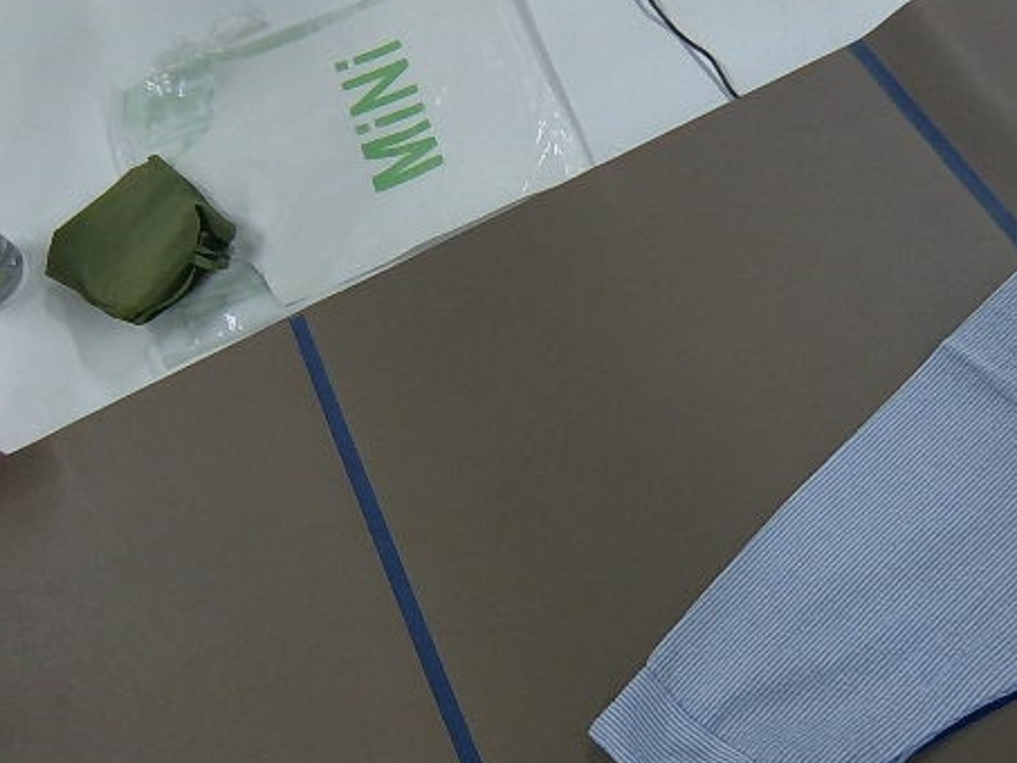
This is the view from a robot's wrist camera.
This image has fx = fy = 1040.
Operator: To grasp the green pouch located at 138,247, what opening width is needed?
Robot: 11.5 centimetres
